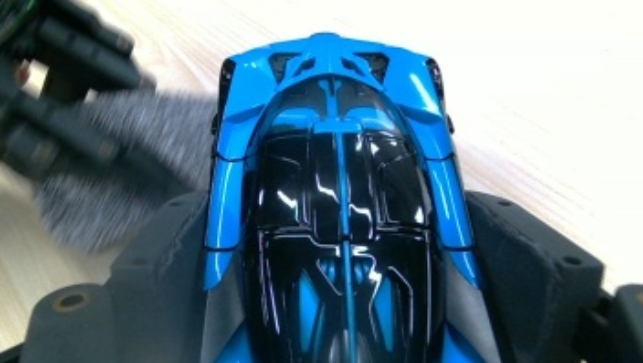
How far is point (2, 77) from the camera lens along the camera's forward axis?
137 mm

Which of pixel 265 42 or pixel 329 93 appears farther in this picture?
pixel 265 42

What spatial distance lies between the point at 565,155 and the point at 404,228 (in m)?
0.182

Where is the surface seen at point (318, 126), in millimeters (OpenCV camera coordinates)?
(-1, -11, 83)

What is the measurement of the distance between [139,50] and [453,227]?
0.947 ft

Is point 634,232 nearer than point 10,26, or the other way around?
point 10,26

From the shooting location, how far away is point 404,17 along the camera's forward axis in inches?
11.49

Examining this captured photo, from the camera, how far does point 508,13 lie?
286 mm

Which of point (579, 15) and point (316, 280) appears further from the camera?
point (579, 15)

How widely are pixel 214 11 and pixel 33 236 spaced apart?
20.9cm

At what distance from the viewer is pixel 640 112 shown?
229 mm

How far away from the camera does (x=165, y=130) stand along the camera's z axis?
6.49 inches

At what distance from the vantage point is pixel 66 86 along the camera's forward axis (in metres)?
0.175

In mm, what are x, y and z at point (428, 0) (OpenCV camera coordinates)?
(78, -133, 301)

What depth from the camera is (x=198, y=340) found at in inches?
2.62

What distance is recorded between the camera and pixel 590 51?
0.259 metres

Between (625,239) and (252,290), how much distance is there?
0.191 metres

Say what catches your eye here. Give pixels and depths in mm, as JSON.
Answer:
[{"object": "glossy blue-and-black toy car", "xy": [338, 239], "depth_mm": 73}]
